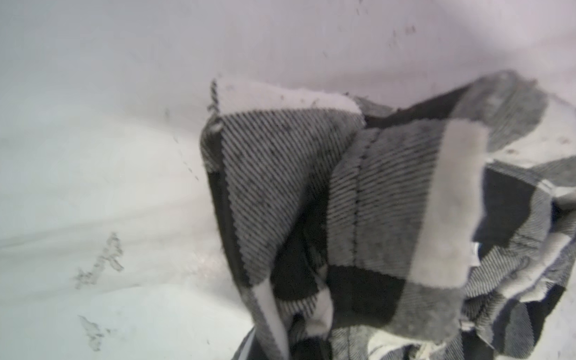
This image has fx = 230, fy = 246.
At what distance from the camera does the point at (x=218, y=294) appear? Approximately 16.8 cm.
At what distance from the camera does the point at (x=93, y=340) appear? Approximately 17.0 cm.
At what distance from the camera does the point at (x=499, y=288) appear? Approximately 11.3 cm.
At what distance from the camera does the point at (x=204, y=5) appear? Approximately 12.7 cm.
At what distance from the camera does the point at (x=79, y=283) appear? Approximately 15.9 cm.
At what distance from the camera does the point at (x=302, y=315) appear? Approximately 6.5 cm.
